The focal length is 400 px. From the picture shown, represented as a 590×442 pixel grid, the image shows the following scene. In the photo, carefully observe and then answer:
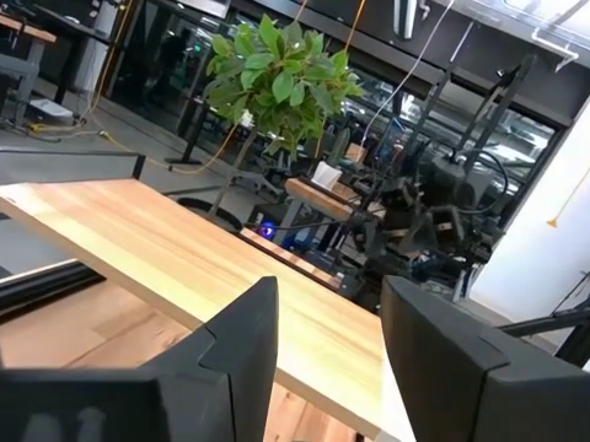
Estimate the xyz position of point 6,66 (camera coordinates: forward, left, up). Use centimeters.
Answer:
(302.1, 219.4, 117.5)

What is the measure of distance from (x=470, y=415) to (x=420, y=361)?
0.017 metres

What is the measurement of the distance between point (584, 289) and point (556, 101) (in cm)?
189.6

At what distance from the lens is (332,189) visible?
236.1 cm

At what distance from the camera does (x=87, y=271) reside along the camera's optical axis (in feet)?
1.695

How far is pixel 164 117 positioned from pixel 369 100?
2437mm

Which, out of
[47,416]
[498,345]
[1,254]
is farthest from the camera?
[1,254]

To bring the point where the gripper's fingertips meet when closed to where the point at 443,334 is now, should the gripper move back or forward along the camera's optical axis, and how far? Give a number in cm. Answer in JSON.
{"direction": "back", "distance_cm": 3.8}

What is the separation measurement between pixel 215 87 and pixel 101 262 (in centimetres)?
34.9

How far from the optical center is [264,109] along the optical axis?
54.9 centimetres

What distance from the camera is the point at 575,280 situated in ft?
12.622

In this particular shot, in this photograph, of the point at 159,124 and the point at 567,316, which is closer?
the point at 567,316

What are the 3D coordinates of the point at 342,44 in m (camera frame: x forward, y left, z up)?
(4.590, -0.546, 2.030)

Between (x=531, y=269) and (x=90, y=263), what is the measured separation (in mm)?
4549

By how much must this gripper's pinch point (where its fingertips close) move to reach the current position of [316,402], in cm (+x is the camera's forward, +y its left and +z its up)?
(17.2, -0.5, -10.9)

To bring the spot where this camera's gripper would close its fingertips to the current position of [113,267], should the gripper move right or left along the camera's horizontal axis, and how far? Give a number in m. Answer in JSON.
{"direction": "left", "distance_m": 0.149}

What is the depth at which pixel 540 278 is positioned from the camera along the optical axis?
398.4 cm

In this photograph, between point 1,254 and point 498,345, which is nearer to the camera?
point 498,345

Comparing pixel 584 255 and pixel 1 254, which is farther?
pixel 584 255

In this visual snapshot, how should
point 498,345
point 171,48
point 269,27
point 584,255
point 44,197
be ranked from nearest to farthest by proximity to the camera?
point 498,345 → point 44,197 → point 269,27 → point 584,255 → point 171,48

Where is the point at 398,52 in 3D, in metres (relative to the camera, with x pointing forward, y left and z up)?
(4.407, -1.151, 1.870)

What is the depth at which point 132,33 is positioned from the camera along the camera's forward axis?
186.51 inches

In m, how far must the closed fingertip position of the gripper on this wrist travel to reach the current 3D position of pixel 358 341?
0.302

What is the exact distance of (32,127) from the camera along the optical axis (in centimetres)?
349.7

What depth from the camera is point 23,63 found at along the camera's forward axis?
316.2 centimetres

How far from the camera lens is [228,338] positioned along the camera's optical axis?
0.226 ft

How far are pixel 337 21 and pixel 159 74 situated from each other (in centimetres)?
217.4
